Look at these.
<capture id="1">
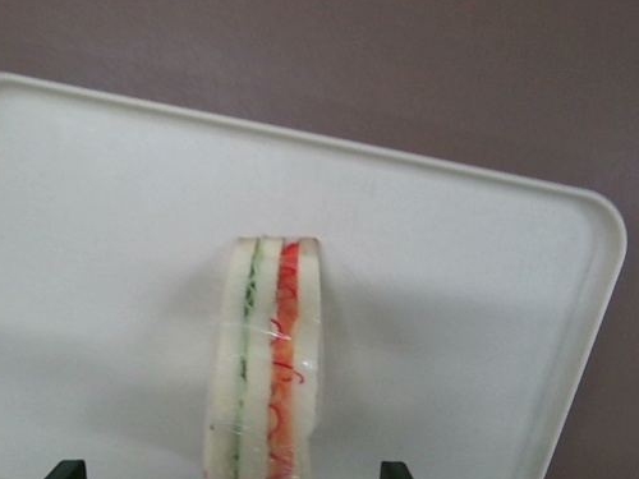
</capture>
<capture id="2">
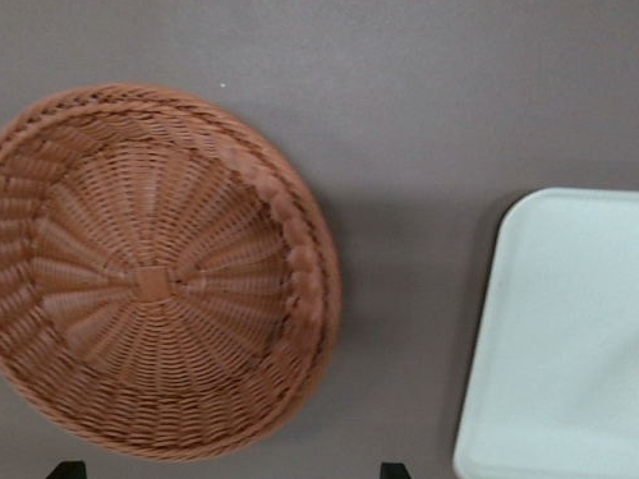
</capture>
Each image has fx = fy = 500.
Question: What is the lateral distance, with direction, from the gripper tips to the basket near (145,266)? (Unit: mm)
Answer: 91 left

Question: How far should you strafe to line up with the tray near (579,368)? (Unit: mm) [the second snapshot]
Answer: 264 right

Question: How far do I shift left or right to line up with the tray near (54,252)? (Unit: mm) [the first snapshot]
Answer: 116 left

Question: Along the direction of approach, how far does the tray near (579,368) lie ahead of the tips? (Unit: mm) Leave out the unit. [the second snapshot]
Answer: 236

